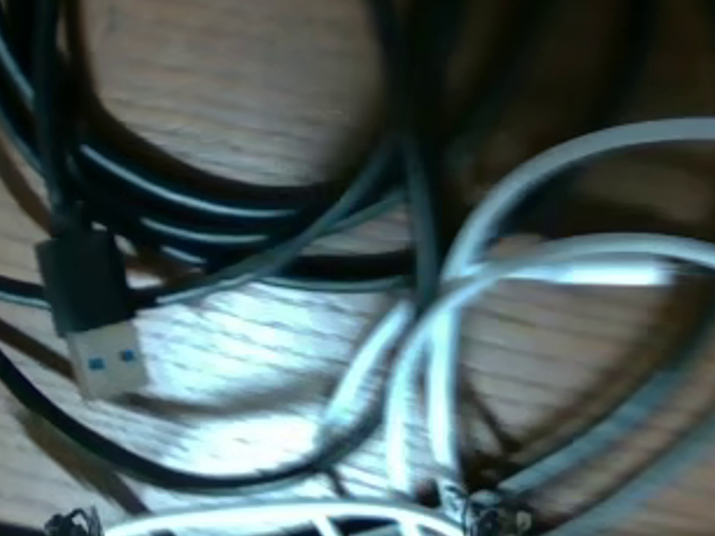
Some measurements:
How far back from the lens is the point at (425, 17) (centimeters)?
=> 13 cm
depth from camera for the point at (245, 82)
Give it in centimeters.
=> 14 cm
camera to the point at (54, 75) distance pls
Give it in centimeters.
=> 14 cm
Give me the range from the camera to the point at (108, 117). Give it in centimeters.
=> 14 cm
